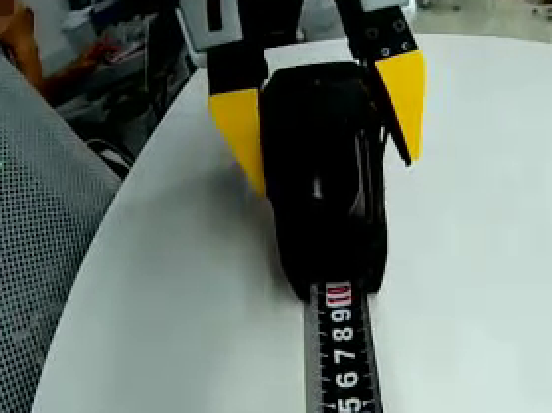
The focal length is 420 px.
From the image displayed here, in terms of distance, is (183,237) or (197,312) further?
(183,237)

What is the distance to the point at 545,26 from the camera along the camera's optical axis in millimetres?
2836

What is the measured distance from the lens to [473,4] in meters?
3.34

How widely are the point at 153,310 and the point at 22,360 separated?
99 mm

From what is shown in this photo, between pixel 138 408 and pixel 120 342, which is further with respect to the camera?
pixel 120 342

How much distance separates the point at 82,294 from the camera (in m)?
0.22

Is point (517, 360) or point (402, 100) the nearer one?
point (517, 360)

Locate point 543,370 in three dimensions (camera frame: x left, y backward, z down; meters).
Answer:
(-0.102, -0.129, 0.059)

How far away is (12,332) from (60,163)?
0.13m

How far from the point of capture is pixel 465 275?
0.17 meters

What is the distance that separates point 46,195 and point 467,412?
288 mm

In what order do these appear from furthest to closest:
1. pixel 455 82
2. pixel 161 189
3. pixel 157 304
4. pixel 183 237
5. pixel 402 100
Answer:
pixel 455 82 → pixel 161 189 → pixel 183 237 → pixel 157 304 → pixel 402 100

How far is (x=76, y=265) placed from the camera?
272 millimetres

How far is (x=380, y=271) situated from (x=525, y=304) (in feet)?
0.22

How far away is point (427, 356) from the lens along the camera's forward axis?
5.73 inches

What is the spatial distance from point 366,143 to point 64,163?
9.44 inches

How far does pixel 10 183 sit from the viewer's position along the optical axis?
248 mm

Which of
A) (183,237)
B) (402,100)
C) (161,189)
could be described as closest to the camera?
(402,100)

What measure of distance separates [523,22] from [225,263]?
147.78 inches

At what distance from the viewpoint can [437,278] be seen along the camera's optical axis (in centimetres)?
17.4

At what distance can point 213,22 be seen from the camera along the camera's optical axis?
175mm

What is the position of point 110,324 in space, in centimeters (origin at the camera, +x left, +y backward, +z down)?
(8.5, -19.5, 5.4)

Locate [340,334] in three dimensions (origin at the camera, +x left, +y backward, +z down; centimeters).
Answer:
(-2.4, -15.0, 4.7)
